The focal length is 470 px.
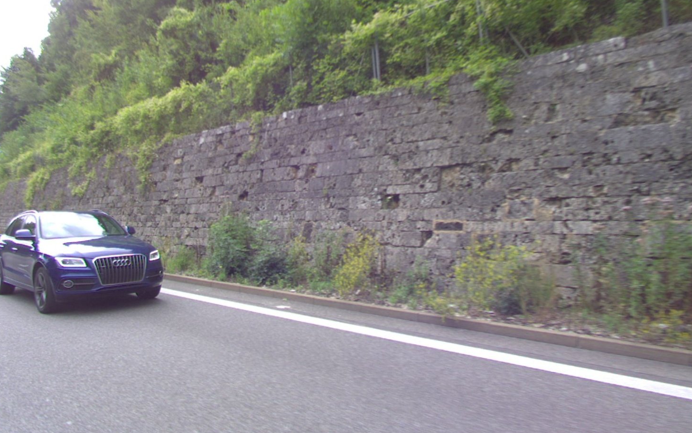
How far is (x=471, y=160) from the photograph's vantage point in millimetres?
7756

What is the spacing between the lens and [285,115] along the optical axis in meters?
11.0

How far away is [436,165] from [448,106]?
1.05 m

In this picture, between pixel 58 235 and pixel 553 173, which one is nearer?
pixel 553 173

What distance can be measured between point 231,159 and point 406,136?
5.31m

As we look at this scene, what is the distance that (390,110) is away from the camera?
8.99m

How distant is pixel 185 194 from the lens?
43.2 feet

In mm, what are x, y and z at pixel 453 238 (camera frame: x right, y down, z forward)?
(1693, 330, 7563)

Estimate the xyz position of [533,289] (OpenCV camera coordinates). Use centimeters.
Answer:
(239, 91, 620)

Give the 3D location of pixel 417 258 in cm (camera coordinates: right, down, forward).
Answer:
(118, 67, 790)

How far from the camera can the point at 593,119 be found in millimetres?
6711

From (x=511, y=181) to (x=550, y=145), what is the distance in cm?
72

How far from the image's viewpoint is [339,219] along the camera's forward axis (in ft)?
30.1

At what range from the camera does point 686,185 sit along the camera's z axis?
5908 millimetres

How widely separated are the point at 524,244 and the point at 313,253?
3.96 m

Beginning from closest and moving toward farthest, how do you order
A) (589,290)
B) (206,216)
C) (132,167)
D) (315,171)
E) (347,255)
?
(589,290) → (347,255) → (315,171) → (206,216) → (132,167)

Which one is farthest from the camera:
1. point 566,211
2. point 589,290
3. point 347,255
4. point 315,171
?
point 315,171

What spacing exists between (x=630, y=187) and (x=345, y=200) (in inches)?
184

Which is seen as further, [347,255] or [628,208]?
[347,255]

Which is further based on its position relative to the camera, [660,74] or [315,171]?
[315,171]

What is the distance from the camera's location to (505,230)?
7.12m

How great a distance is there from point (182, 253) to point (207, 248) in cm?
176

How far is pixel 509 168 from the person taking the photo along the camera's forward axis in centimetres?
734
